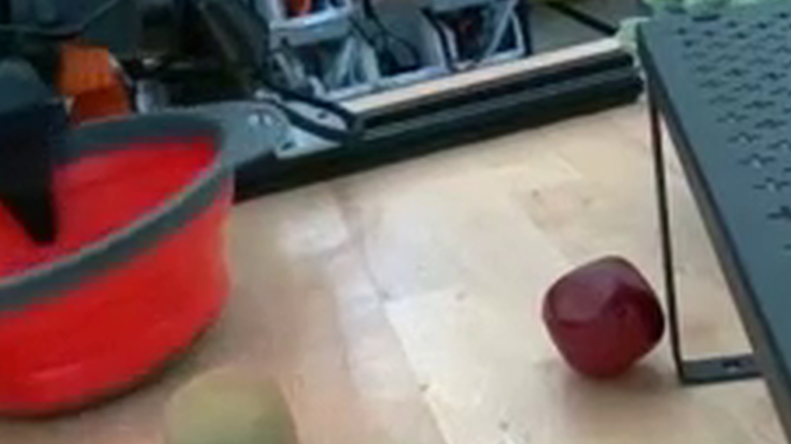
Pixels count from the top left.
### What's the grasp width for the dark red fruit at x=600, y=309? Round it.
To fit around the dark red fruit at x=600, y=309, the fingers should spread 4 centimetres.

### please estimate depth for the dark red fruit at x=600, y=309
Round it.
Seen from the camera, the dark red fruit at x=600, y=309 lies at a depth of 43 centimetres.

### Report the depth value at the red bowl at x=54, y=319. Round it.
The depth of the red bowl at x=54, y=319 is 47 centimetres.

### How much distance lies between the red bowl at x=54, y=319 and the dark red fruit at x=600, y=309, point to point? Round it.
From the red bowl at x=54, y=319 to the dark red fruit at x=600, y=309 it is 23 centimetres.

